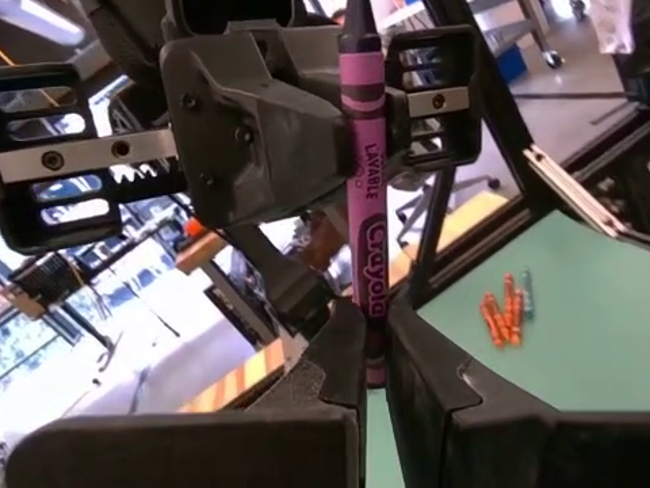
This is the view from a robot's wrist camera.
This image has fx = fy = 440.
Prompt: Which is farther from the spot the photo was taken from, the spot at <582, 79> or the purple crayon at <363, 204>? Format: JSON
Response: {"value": "spot at <582, 79>"}

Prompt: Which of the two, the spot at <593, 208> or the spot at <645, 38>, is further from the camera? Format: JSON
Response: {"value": "spot at <645, 38>"}

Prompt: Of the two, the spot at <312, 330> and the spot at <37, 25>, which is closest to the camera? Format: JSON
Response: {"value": "spot at <312, 330>"}

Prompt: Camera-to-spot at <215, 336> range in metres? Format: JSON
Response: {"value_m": 3.26}

